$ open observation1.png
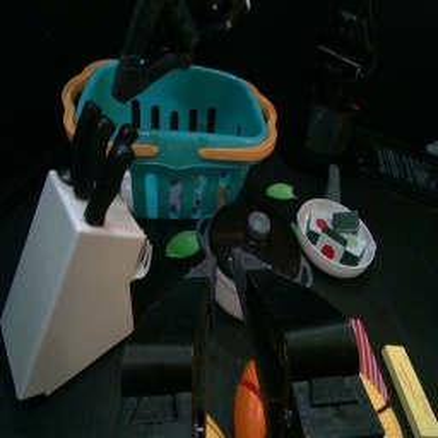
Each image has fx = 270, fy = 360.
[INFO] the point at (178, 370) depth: 2.7 in.
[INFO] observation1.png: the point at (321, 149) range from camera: 24.2 in.
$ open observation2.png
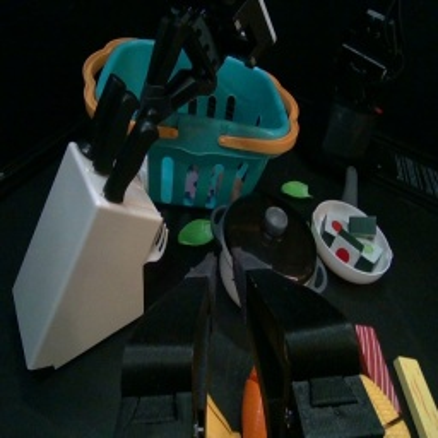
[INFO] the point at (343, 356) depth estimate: 2.8 in.
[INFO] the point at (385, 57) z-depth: 21.4 in.
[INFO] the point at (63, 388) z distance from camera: 10.4 in.
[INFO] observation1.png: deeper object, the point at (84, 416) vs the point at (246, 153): The point at (246, 153).
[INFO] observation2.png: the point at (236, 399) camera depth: 11.3 in.
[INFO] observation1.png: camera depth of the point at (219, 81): 20.1 in.
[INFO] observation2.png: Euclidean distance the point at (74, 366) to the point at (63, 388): 0.7 in.
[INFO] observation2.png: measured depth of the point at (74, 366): 10.9 in.
